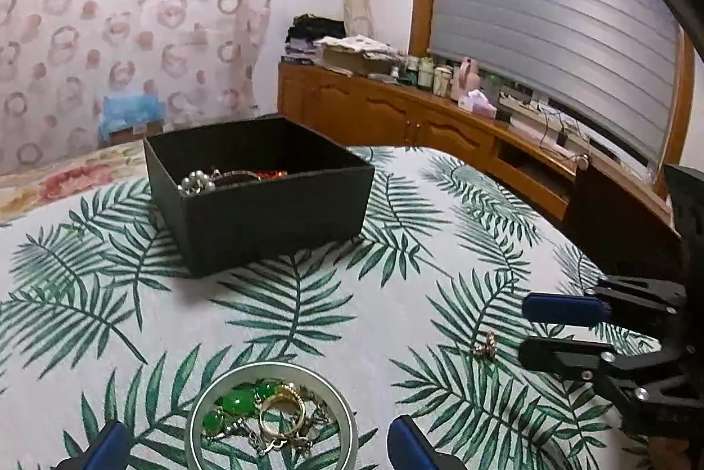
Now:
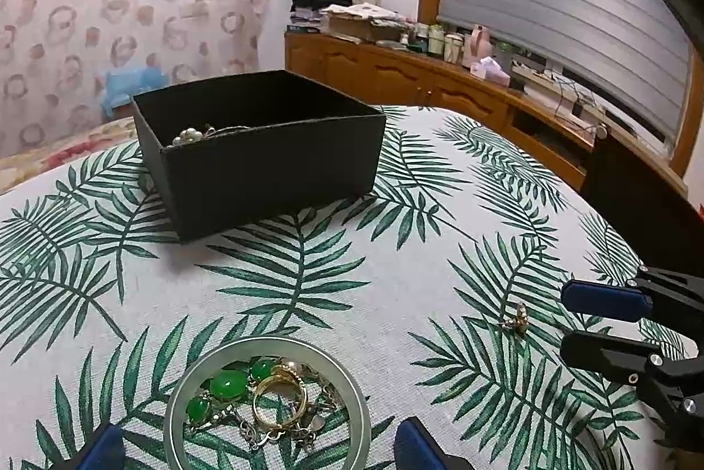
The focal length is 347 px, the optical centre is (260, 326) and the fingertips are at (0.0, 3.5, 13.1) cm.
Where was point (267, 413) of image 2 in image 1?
[271, 425]
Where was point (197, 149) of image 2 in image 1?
[212, 197]
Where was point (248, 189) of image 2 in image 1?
[253, 234]
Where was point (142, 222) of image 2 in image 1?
[155, 257]
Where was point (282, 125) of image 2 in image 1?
[286, 178]
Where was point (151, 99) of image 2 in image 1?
[166, 142]
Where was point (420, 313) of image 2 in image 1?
[400, 342]
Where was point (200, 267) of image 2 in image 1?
[210, 300]
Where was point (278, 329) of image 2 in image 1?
[279, 355]
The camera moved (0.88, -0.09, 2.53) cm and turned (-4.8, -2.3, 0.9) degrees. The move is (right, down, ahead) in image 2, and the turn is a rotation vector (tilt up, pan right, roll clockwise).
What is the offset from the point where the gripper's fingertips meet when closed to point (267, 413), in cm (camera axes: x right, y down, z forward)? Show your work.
Match in image 1: (271, 425)
Lens distortion: small
Corrected for the turn = (271, 425) rotated by (4.8, 2.3, -0.9) degrees = (286, 394)
Parallax in x = 286 - 267 = 19 px
Pixels from centre = 286 - 260 = 26 px
Depth = (focal length × move right - pixels from centre × move ahead) / parallax = (347 × 0.88 - 26 × 2.53) / 19 = (305.36 - 65.78) / 19 = 239.58 / 19 = 12.6 cm
Right of the camera = (x - centre x) × depth / focal length = (267 - 260) × 12.6 / 347 = 0.3 cm
Down from the camera = (y - centre y) × depth / focal length = (413 - 326) × 12.6 / 347 = 3.2 cm
Offset = (right, down, depth) - fingertips = (0.3, 3.2, 12.6) - (0.0, 3.5, 13.1) = (0.3, -0.3, -0.5) cm
If I closed now, would that point be between the fingertips? yes
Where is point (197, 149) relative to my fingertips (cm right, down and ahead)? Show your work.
Match in image 1: (212, 197)
Lens distortion: too large to triangulate
Estimated depth ≈ 13.7 cm
Right of the camera ≈ -2.8 cm
Down from the camera ≈ -7.8 cm
Offset = (right, down, depth) - fingertips = (-2.8, -7.8, 13.7) - (0.0, 3.5, 13.1) = (-2.8, -11.3, 0.6) cm
If I closed now, would that point be between the fingertips? no
